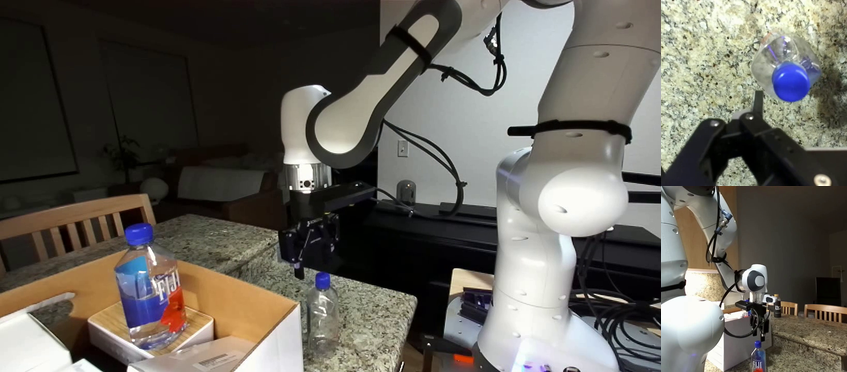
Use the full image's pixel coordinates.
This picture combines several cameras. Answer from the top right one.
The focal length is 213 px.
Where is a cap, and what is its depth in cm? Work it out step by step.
Pixel: (791, 82)
Edges: (773, 86), (808, 77)
Size in the image = √((808 - 773)² + (86 - 77)²) = 36 px
Actual size ≈ 2.9 cm
Depth = focal length × actual size / size in the image = 213 × 2.9 / 36 = 17.2 cm
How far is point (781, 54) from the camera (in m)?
0.204
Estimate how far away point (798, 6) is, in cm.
32.3
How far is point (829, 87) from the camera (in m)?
0.366
